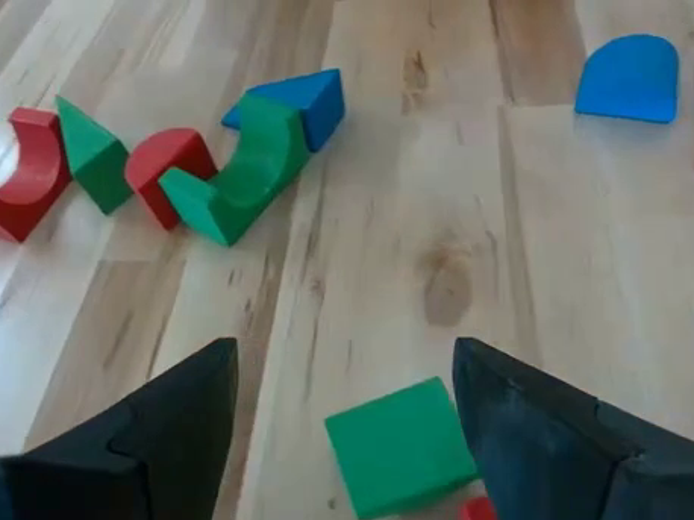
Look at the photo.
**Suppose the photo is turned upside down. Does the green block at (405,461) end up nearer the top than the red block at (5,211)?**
Yes

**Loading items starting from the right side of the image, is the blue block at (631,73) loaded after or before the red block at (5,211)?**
Before

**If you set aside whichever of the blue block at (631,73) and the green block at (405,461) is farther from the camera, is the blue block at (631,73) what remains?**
No

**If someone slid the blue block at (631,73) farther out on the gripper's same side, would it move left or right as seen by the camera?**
Right

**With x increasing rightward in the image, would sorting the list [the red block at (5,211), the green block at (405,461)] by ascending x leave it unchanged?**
Yes

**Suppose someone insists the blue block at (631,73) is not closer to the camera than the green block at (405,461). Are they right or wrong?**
Right

